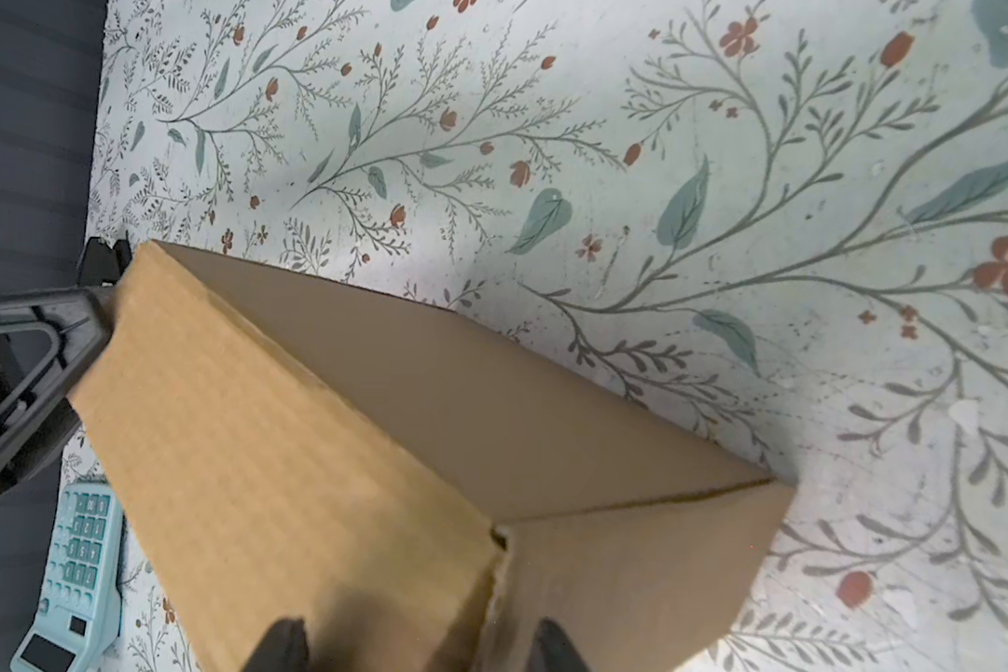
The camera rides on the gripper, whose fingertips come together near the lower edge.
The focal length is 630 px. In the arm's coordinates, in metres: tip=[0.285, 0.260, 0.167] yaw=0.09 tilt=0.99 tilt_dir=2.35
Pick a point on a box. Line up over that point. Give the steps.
Box: pixel (365, 470)
Going straight down, the gripper lands at: (408, 655)
Error right in the picture ≈ -0.008 m
Error up in the picture ≈ 0.025 m
Picture right, in the arm's axes = (cos(yaw), sin(yaw)) = (cos(0.09), sin(0.09)) = (0.996, 0.090)
Picture up, in the arm's axes = (-sin(yaw), cos(yaw)) = (-0.090, 0.996)
Move = error right × picture right + error up × picture up = -0.008 × (0.996, 0.090) + 0.025 × (-0.090, 0.996) = (-0.010, 0.024) m
Goal = tip + move = (0.285, 0.260) + (-0.010, 0.024) = (0.275, 0.284) m
Distance to move = √((-0.010)² + 0.024²) = 0.026 m
Lined up before the move (within 0.02 m)? 0.026 ≥ 0.02, so no
